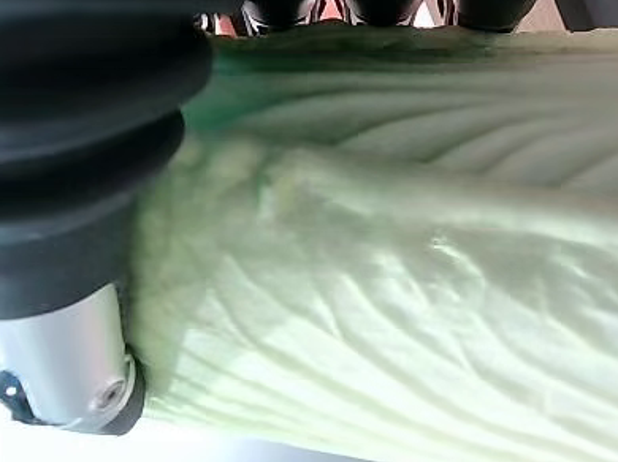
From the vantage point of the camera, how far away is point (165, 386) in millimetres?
104

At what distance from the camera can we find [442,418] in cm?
8.8

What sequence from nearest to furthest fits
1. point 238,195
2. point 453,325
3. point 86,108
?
1. point 86,108
2. point 453,325
3. point 238,195

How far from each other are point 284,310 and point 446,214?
0.04m

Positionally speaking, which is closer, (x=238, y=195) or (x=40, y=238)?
(x=40, y=238)

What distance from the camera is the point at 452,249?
0.256ft

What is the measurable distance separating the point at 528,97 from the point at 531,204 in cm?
2.0

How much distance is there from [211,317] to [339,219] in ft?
0.11

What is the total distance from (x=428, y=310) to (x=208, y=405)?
0.05 m

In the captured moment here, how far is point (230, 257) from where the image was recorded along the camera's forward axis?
103 millimetres

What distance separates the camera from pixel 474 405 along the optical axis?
85mm

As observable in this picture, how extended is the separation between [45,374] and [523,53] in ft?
0.33

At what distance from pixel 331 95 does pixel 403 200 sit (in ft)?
0.08

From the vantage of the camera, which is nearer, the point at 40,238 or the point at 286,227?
the point at 40,238

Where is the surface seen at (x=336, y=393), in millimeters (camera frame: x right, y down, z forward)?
(5, 31, 93)

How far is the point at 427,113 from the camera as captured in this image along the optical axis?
86mm

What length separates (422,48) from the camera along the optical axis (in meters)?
0.10

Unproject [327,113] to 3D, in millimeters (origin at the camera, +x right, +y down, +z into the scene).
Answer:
(3, -20, 89)

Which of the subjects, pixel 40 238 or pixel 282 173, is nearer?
pixel 40 238

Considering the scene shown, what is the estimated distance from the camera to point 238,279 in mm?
103

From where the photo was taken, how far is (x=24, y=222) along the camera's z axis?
64mm

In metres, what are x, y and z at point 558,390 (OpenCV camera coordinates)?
(0.042, 0.027, 0.081)

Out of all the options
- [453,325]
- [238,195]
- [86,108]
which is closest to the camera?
[86,108]
